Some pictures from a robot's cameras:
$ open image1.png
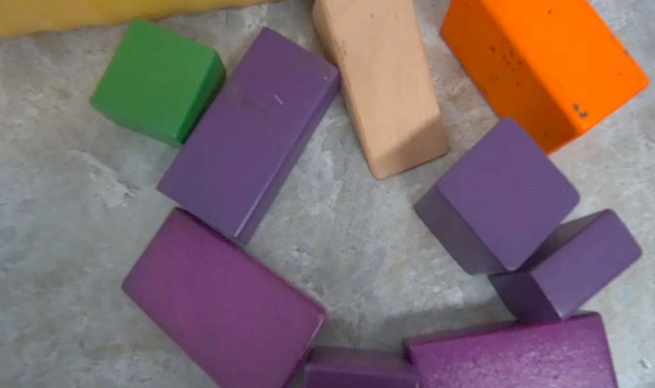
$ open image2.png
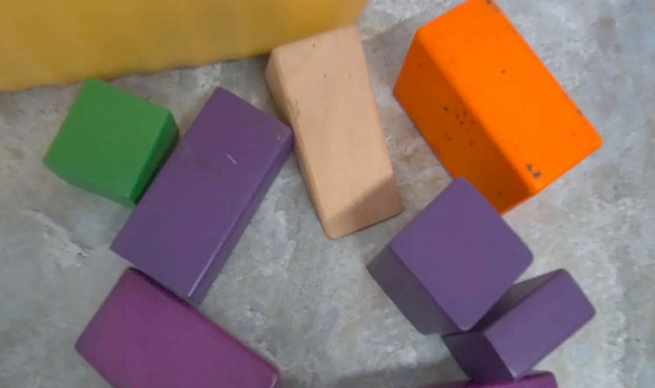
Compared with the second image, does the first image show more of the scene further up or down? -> down
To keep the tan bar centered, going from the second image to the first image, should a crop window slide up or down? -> up
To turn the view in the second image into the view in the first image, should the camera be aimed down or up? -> down
